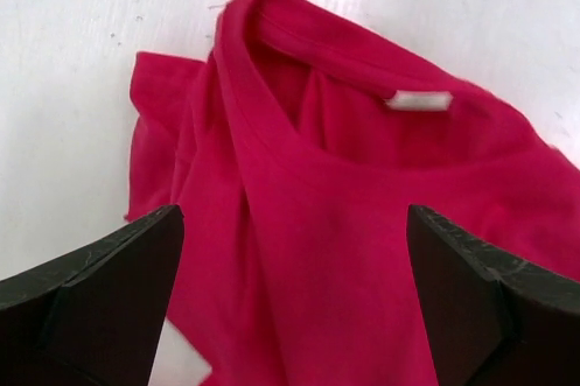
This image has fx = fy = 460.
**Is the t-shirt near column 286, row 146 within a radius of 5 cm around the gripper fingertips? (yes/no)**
No.

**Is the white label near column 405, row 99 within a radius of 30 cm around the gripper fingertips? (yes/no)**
Yes.

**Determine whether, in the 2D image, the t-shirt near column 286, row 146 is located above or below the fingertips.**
Above.

